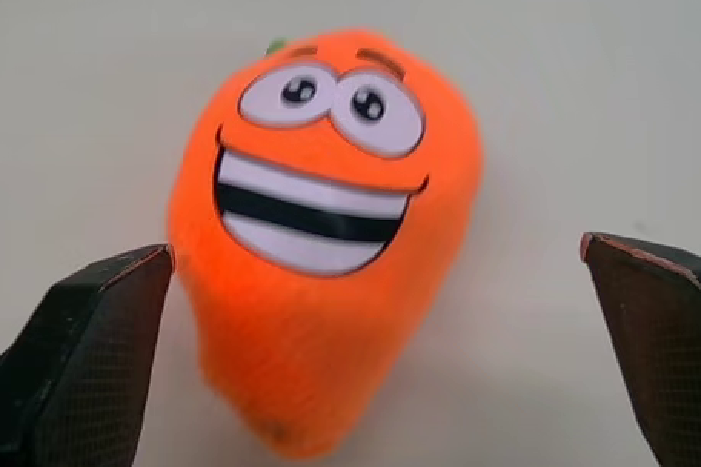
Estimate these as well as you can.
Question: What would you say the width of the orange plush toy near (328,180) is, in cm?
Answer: About 6.3 centimetres

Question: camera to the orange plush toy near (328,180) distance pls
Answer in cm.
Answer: About 12.7 centimetres

